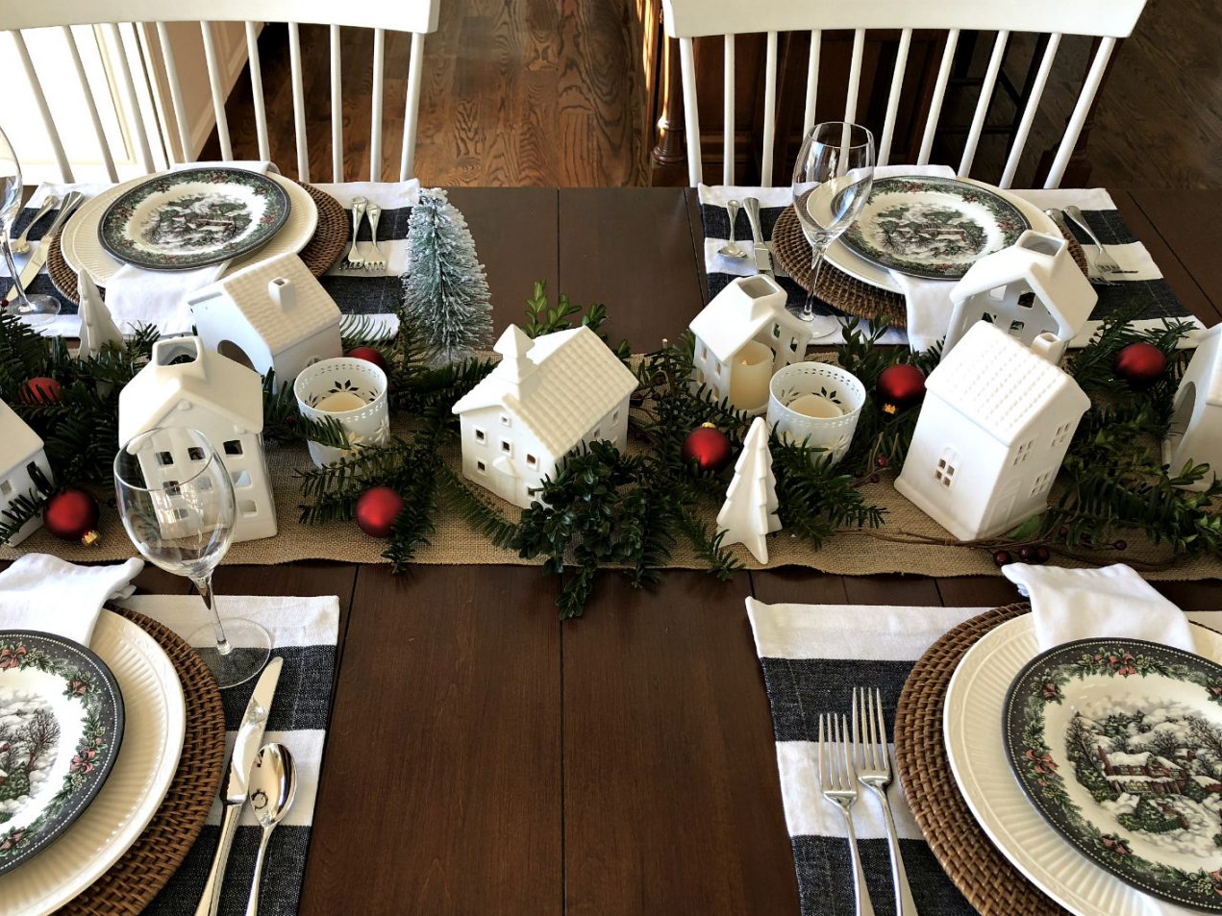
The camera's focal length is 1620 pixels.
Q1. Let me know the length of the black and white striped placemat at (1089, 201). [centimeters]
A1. Based on the photo, the length of the black and white striped placemat at (1089, 201) is estimated at 47.2 centimetres.

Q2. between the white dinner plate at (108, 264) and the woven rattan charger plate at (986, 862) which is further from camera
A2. Given the white dinner plate at (108, 264) and the woven rattan charger plate at (986, 862), the farther one from the lens is the white dinner plate.

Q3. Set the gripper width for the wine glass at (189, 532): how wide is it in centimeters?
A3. For the wine glass at (189, 532), the width is 7.3 centimetres.

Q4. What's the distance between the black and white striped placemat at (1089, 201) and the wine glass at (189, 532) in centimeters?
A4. The real-world distance between the black and white striped placemat at (1089, 201) and the wine glass at (189, 532) is approximately 112.4 centimetres.

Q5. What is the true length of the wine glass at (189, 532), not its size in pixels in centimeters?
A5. The longest measurement of the wine glass at (189, 532) is around 19.3 centimetres.

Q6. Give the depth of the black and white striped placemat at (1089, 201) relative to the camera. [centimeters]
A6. Judging by eye, the black and white striped placemat at (1089, 201) is 178.3 centimetres from the camera.

